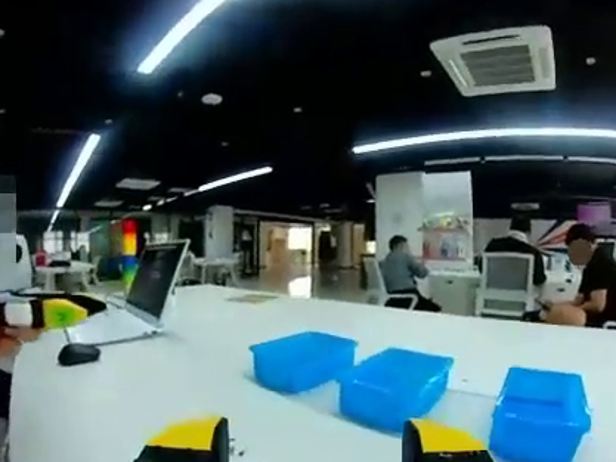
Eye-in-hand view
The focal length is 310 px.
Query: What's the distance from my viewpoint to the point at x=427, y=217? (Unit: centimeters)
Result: 404.7 centimeters
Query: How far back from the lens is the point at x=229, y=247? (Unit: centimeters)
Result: 498.1 centimeters
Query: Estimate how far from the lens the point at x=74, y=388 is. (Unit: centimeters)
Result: 35.6 centimeters
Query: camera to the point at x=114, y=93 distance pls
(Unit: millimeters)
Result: 2721 millimeters
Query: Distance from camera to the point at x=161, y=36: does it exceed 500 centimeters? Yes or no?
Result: no
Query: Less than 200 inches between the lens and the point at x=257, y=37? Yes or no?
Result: yes
